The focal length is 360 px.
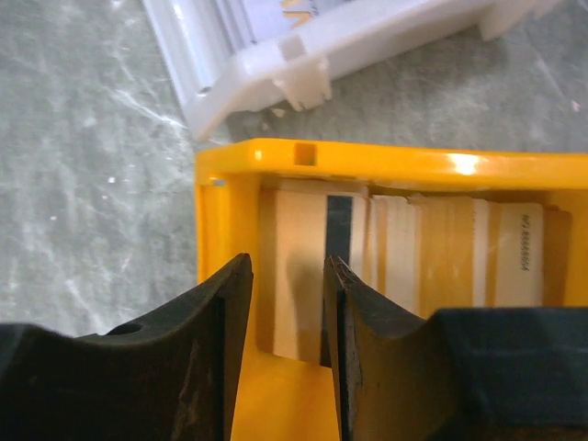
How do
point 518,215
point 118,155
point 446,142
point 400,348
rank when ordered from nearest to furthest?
point 400,348 → point 518,215 → point 446,142 → point 118,155

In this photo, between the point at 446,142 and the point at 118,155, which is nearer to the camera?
the point at 446,142

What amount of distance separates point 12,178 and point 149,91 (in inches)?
3.95

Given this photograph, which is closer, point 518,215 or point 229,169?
point 229,169

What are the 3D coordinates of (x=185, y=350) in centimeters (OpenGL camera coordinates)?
(-2.3, -2.6, -7.0)

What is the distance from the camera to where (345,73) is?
7.04 inches

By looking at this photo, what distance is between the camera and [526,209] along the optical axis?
0.514 ft

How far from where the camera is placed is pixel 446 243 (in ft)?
0.535

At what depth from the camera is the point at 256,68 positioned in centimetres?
11.0

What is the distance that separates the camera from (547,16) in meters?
0.167

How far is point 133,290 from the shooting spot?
209 mm

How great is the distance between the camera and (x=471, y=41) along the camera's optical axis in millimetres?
172

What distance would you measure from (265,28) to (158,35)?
0.050 meters

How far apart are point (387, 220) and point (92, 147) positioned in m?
0.167

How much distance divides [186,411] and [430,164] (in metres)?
0.088

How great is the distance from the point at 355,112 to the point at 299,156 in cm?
8.5

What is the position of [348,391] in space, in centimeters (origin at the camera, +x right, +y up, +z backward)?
(1.2, -4.4, -9.1)

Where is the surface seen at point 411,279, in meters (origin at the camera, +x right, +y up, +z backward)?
(0.050, -0.028, -0.164)

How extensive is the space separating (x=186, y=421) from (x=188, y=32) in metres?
0.140

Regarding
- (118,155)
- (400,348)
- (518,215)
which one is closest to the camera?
(400,348)

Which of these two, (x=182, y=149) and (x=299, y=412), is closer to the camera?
(x=299, y=412)

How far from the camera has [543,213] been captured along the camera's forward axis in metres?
0.156

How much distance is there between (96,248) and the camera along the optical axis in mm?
209
